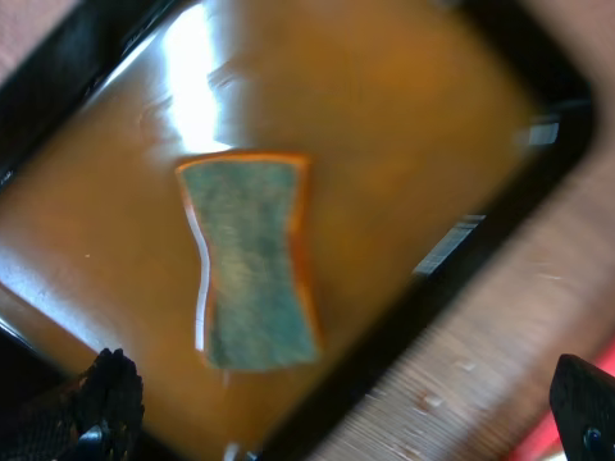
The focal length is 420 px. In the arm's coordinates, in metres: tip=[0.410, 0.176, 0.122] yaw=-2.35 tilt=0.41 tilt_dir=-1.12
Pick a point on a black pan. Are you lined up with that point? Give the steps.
Black pan: at (560, 122)
Going straight down, the gripper lands at: (309, 277)
Error right in the picture ≈ 0.143 m
Error up in the picture ≈ 0.087 m
Picture right, in the arm's axes = (cos(yaw), sin(yaw)) = (cos(-2.35), sin(-2.35)) = (-0.703, -0.711)
Picture up, in the arm's axes = (-sin(yaw), cos(yaw)) = (0.711, -0.703)
Move = error right × picture right + error up × picture up = 0.143 × (-0.703, -0.711) + 0.087 × (0.711, -0.703) = (-0.039, -0.163) m
Target = tip + move = (0.410, 0.176) + (-0.039, -0.163) = (0.371, 0.013) m
Length of the move = √((-0.039)² + (-0.163)²) = 0.168 m
Lined up (within 0.02 m)? 0.168 ≥ 0.02, so no
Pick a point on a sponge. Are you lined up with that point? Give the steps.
Sponge: at (249, 261)
Going straight down, the gripper lands at: (309, 277)
Error right in the picture ≈ -0.031 m
Error up in the picture ≈ 0.009 m
Picture right, in the arm's axes = (cos(yaw), sin(yaw)) = (cos(-2.35), sin(-2.35)) = (-0.703, -0.711)
Picture up, in the arm's axes = (-sin(yaw), cos(yaw)) = (0.711, -0.703)
Move = error right × picture right + error up × picture up = -0.031 × (-0.703, -0.711) + 0.009 × (0.711, -0.703) = (0.028, 0.016) m
Target = tip + move = (0.410, 0.176) + (0.028, 0.016) = (0.438, 0.192) m
Length of the move = √(0.028² + 0.016²) = 0.032 m
Lined up (within 0.02 m)? 0.032 ≥ 0.02, so no
